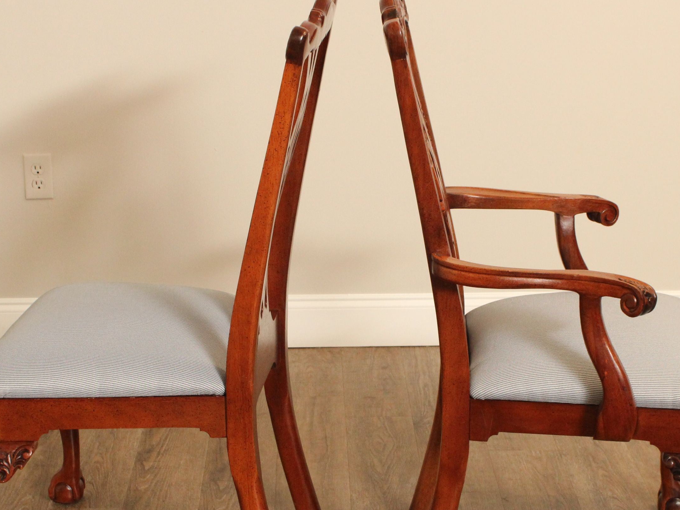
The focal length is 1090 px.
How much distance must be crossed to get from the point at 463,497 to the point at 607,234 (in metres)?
1.00

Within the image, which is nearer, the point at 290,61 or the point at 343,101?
the point at 290,61

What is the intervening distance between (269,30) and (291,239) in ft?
3.24

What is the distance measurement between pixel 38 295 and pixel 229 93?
0.76 metres

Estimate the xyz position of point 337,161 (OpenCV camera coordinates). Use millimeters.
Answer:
(-6, -235, 2750)

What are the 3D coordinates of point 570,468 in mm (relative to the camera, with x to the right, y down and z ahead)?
(475, 440, 2225)

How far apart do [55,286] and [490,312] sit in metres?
1.28

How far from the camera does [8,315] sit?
2.85 meters

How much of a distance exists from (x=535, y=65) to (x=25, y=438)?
63.3 inches

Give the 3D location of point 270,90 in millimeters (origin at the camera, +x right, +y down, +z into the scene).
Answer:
(-171, -404, 2701)

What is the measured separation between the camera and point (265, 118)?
2716mm

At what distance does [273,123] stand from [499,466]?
1033 millimetres

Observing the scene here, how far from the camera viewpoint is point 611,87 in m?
2.72

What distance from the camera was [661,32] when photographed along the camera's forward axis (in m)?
2.69

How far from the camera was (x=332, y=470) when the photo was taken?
2231mm

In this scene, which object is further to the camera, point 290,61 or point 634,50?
point 634,50

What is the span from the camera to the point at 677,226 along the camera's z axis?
2827 millimetres

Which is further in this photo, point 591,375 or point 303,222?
point 303,222

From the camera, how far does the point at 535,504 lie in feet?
6.84

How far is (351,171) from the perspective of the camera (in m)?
2.76

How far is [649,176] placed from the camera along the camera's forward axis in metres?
2.79
